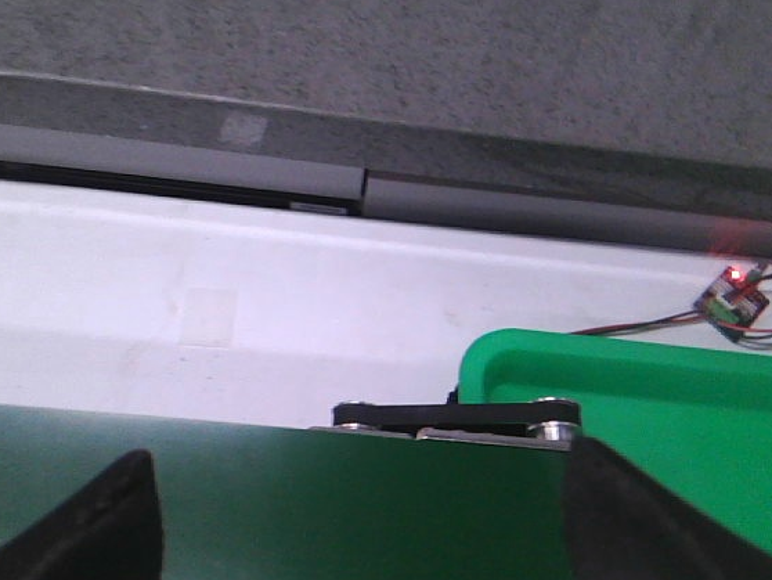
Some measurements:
**Question:** From the tips of the fingers, how far forward along the approach axis is the green tray @ x=666, y=411?
**Answer:** 26.5 centimetres

**Question:** How big is the gap between the gripper tips and the small circuit board @ x=735, y=291?
**Answer:** 41.6 centimetres

**Question:** Operator question: is the green tray @ x=666, y=411 on the right of the gripper? (Y/N)
**Answer:** Y

